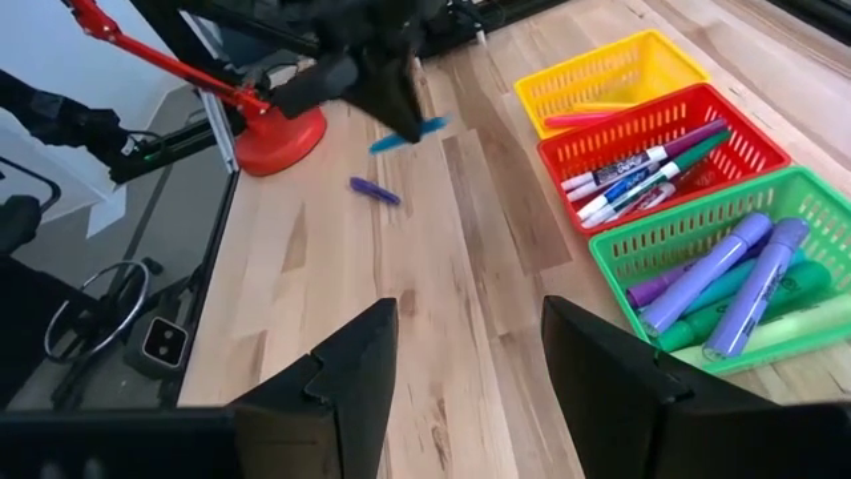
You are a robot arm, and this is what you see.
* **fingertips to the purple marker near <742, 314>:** 0.241 m
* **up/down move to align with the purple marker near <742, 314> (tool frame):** 0.082 m down
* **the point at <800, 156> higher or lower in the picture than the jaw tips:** higher
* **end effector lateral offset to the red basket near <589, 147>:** 0.132 m to the right
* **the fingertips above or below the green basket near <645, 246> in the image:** below
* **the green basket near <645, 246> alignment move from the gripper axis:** 0.147 m to the right, 0.062 m down
